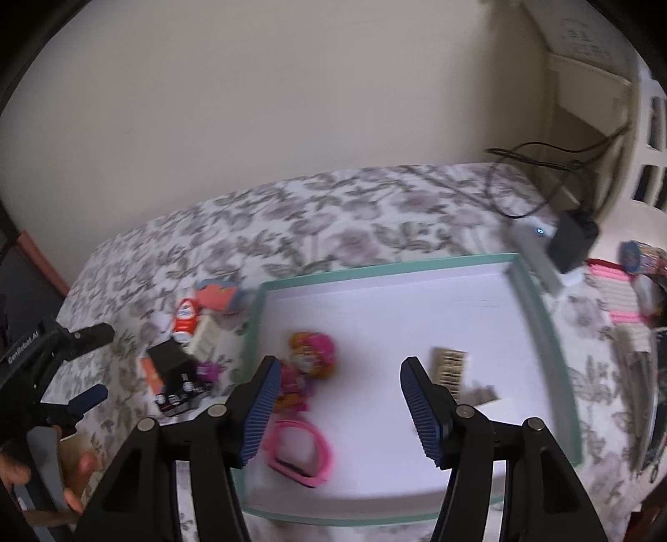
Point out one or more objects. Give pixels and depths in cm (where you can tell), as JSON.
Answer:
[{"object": "ribbed strip", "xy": [448, 369], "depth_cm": 19.4}, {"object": "black adapter", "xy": [572, 244]}, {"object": "pink band", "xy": [300, 455]}]

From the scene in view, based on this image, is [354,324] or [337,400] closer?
[337,400]

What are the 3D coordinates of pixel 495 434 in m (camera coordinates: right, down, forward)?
(0.052, 0.046, 0.064)

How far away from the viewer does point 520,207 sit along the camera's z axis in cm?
31.7

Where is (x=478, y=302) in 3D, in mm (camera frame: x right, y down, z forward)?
(148, 9, 241)

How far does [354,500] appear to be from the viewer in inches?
6.25

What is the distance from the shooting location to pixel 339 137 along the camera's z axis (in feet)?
1.361

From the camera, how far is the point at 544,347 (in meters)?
0.188

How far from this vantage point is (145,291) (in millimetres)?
367

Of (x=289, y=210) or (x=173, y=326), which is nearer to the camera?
(x=173, y=326)

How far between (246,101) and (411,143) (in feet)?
1.060

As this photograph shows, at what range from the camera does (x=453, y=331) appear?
22.9 centimetres

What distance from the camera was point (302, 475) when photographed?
0.543 ft

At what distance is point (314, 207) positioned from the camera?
39.1 centimetres

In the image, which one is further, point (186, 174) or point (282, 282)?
point (186, 174)

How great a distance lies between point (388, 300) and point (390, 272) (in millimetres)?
30

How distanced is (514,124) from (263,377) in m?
0.598

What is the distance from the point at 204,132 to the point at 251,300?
391mm
